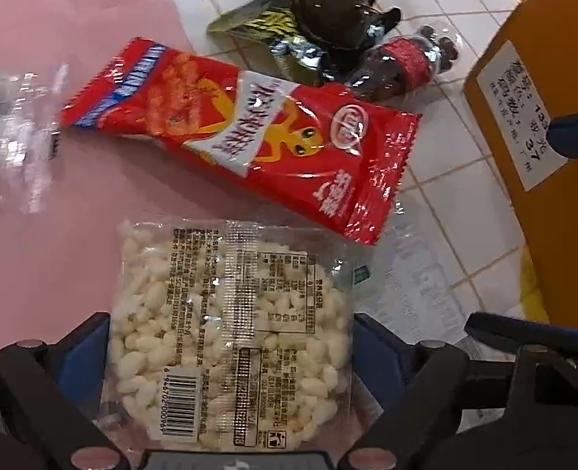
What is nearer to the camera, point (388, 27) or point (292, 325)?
point (292, 325)

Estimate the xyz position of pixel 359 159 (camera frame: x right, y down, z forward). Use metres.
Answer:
(0.025, -0.026, 0.164)

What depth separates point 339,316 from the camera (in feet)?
0.460

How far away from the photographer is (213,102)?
0.580 feet

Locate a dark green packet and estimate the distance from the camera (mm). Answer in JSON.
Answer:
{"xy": [265, 29], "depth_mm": 197}

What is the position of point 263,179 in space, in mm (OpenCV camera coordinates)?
(-8, -19, 159)

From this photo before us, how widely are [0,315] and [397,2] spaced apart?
27.1cm

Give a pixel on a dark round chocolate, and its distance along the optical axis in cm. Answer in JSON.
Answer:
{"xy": [335, 4], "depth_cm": 20.8}

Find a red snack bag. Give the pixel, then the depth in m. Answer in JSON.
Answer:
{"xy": [246, 130], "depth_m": 0.169}

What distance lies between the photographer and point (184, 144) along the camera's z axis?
16.5 centimetres

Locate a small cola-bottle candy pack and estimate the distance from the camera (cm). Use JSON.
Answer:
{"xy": [404, 67], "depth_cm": 20.1}

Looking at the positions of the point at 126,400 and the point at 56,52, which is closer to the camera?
the point at 126,400

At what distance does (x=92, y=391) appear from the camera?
0.110 metres

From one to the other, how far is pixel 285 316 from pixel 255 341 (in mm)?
11

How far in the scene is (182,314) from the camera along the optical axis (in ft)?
0.432

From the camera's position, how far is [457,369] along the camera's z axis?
90mm

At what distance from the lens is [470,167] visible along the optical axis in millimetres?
224

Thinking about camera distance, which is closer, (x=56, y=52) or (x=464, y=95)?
(x=56, y=52)

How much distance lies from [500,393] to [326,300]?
0.064 m

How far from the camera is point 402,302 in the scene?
18.8 cm

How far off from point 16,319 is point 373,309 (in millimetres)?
135
